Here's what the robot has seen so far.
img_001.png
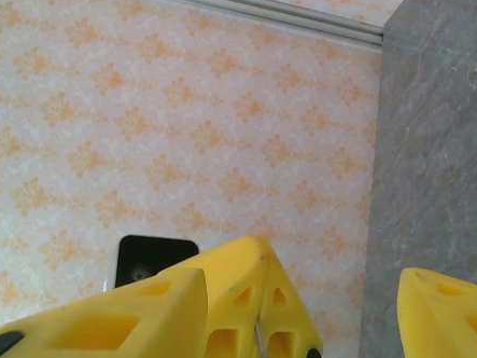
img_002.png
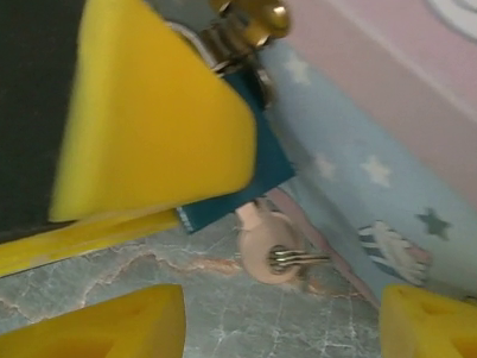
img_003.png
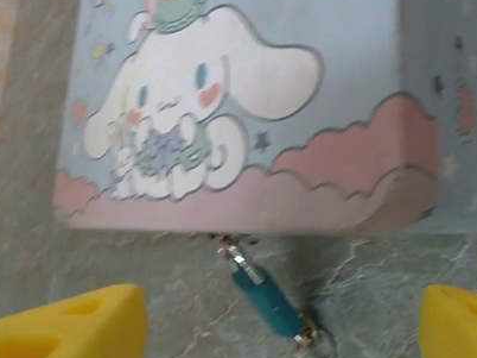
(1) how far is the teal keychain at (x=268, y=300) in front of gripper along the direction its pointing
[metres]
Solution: 0.054 metres
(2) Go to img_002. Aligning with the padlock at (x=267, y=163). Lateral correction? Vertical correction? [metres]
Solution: 0.003 metres left and 0.028 metres up
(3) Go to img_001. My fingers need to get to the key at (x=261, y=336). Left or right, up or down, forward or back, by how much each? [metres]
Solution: 0.012 metres left, 0.037 metres down and 0.016 metres forward
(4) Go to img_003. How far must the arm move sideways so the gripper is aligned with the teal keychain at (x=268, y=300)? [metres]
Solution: 0.005 metres left
